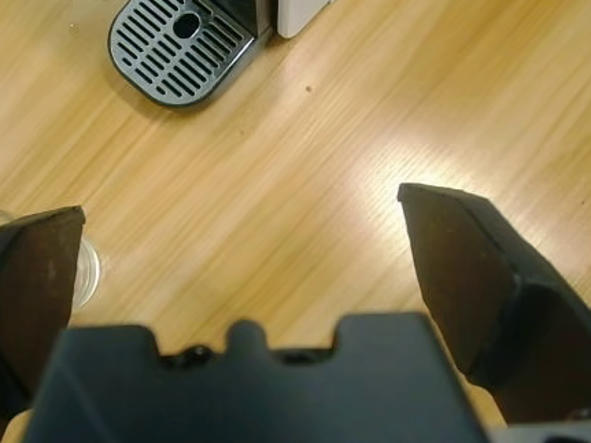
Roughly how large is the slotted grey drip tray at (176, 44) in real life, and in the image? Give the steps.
True size ≈ 8.2 cm
Edges: (128, 4), (218, 81)
Size in the image = √((218 − 128)² + (81 − 4)²) = 118 px
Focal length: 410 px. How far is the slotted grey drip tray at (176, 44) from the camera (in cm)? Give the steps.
Depth = focal length × true size ÷ size in the image = 410 × 8.2 ÷ 118 = 28.5 cm
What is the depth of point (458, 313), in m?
0.092
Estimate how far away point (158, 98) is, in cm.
26.8
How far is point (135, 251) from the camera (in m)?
0.289
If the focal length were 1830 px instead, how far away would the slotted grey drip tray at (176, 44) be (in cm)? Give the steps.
Depth = focal length × true size ÷ size in the image = 1830 × 8.2 ÷ 118 = 127.2 cm
